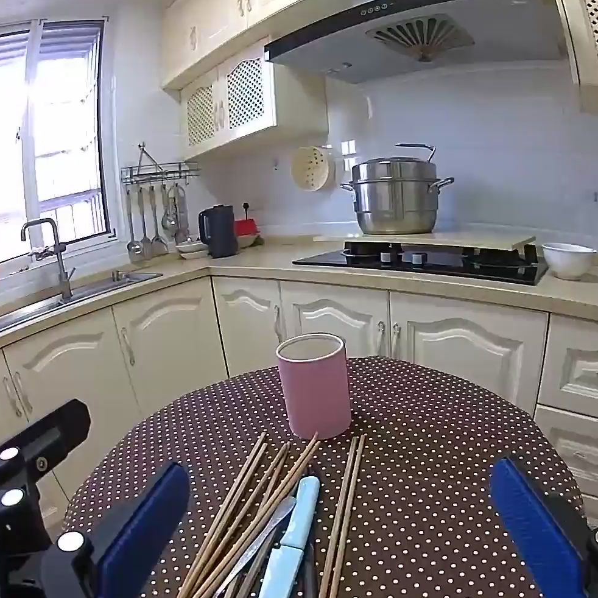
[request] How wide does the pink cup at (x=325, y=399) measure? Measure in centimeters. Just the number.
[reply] 8
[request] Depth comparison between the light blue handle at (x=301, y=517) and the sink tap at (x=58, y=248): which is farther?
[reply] sink tap
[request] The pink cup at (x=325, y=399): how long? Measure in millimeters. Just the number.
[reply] 133
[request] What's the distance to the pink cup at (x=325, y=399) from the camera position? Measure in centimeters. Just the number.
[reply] 44
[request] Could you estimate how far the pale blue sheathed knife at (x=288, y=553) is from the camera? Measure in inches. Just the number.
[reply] 11
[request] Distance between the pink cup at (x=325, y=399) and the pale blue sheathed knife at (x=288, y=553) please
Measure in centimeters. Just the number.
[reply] 20
